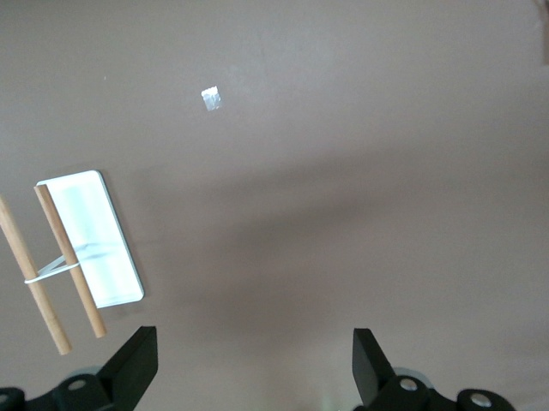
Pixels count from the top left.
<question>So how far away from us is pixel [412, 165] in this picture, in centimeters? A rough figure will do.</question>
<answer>That's 54 cm.</answer>
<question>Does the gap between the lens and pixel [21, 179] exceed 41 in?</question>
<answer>no</answer>
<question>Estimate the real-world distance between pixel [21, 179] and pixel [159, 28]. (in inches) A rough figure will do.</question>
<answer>13 in or so.</answer>
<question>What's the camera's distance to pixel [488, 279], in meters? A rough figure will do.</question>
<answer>Approximately 0.60 m.</answer>
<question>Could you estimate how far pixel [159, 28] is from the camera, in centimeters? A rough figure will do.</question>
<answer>48 cm from the camera.</answer>
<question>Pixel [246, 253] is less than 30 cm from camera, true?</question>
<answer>no</answer>
